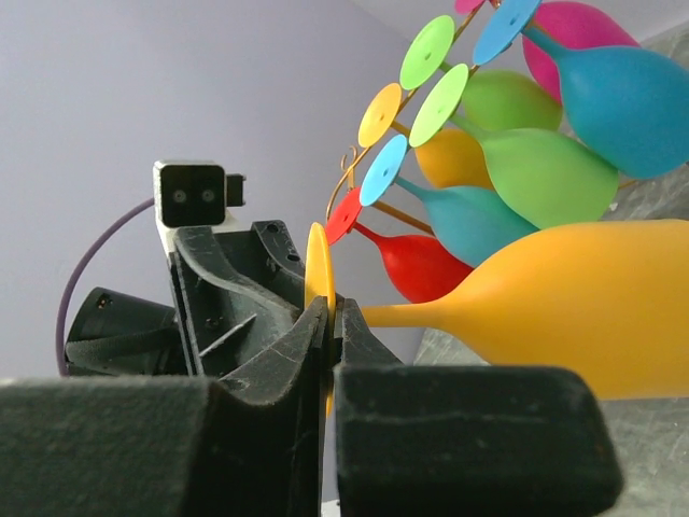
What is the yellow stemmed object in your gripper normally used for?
It is normally used for drinking beverages such as wine.

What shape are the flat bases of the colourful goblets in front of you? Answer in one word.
Round

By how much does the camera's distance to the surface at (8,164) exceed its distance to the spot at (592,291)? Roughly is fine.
47 centimeters

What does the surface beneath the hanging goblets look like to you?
A mottled grey surface

